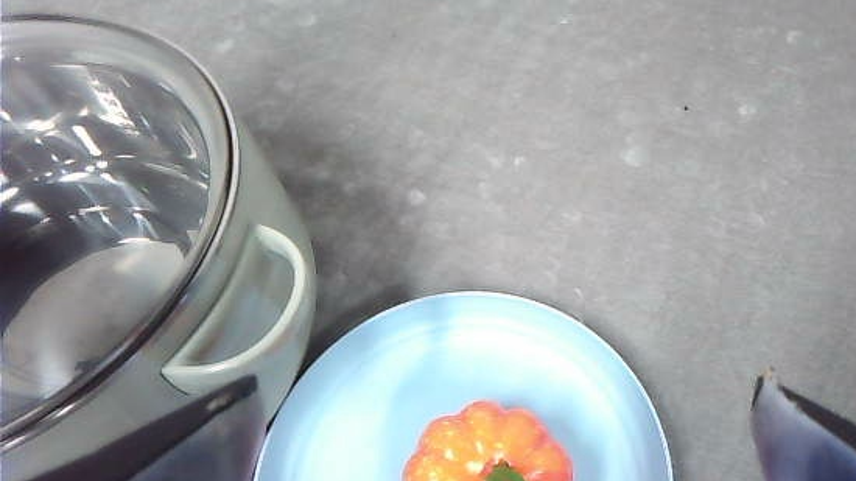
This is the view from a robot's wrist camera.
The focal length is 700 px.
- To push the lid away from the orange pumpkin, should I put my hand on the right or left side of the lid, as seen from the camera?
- Right
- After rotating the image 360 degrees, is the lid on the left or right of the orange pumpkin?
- Left
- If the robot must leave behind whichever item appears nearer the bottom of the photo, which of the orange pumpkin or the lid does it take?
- The lid
